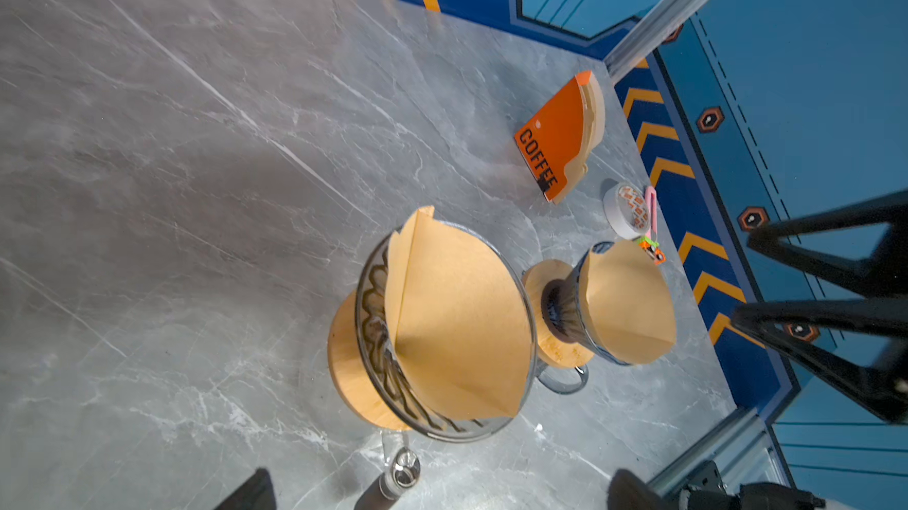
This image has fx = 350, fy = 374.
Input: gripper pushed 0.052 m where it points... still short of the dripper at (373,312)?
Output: yep
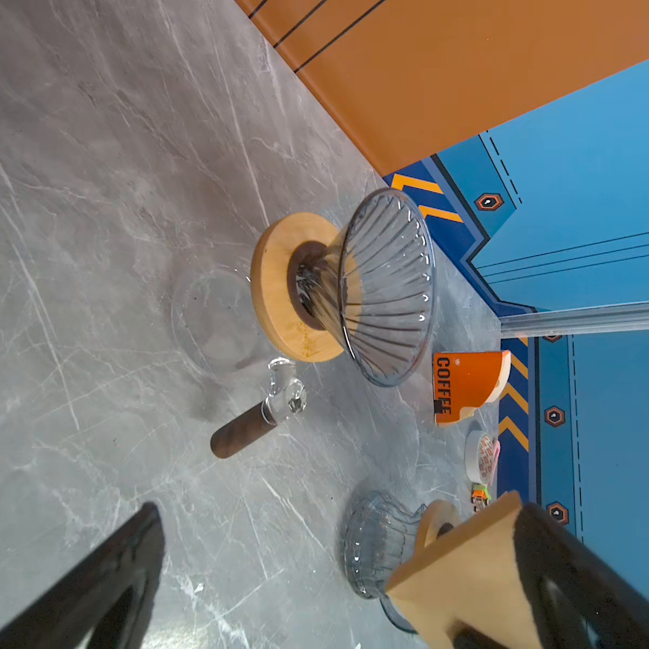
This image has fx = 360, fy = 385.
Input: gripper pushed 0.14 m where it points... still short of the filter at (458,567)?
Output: nope
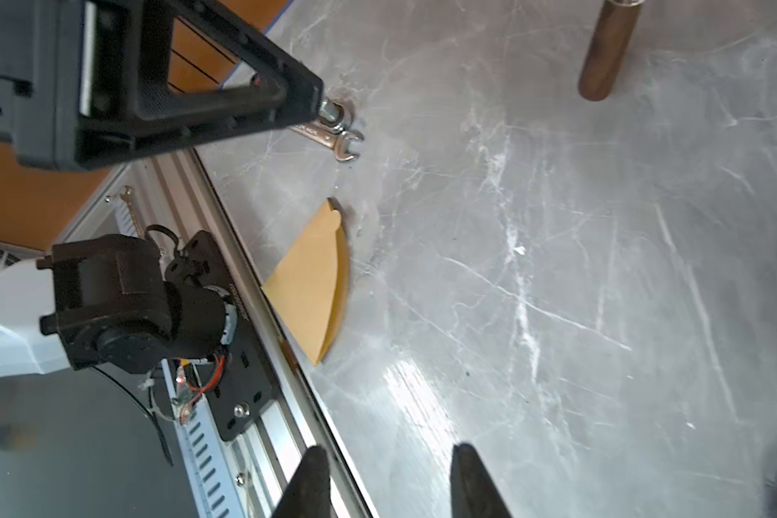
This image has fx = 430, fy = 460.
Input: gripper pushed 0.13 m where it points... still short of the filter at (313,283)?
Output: yep
